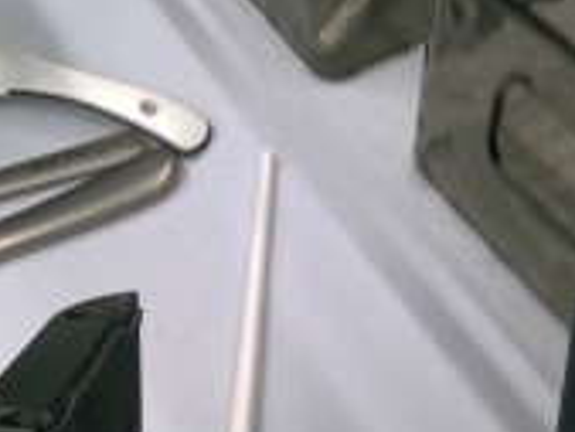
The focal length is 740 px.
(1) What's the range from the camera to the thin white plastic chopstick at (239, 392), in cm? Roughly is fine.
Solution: That's 19 centimeters.
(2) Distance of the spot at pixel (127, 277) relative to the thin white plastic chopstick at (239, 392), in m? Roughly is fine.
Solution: They're about 0.05 meters apart.
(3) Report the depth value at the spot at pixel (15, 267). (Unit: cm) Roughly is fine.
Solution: Estimated at 22 centimeters.
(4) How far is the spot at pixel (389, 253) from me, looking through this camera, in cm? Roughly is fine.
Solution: I'd estimate 21 centimeters.
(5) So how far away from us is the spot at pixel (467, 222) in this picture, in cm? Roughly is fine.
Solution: Close to 22 centimeters.
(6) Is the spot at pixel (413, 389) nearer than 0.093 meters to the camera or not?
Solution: no
